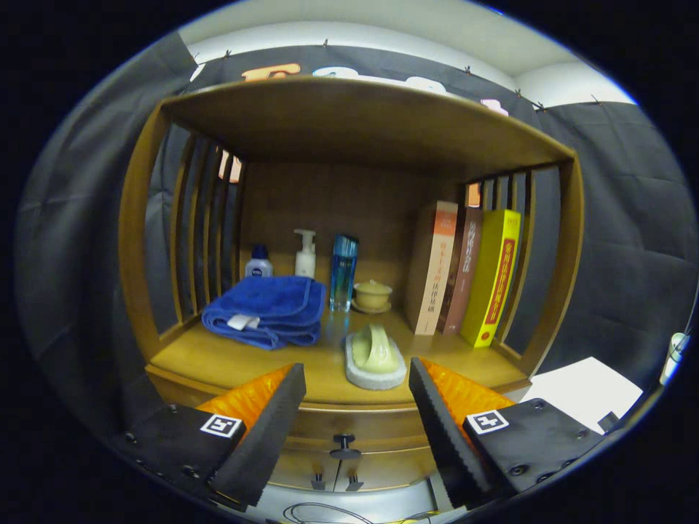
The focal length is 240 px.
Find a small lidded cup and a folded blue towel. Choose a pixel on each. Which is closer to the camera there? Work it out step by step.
Small lidded cup: pixel (373, 294), depth ≈ 48.9 cm
Folded blue towel: pixel (267, 311), depth ≈ 34.4 cm
Depths: 34.4 < 48.9
Closer to the camera: folded blue towel
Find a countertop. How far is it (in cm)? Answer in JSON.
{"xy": [228, 361], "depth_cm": 27.4}
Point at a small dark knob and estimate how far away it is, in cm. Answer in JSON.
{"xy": [344, 445], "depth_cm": 23.2}
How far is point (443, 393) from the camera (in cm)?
9.8
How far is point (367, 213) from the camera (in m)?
0.543
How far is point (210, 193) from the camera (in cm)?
36.3
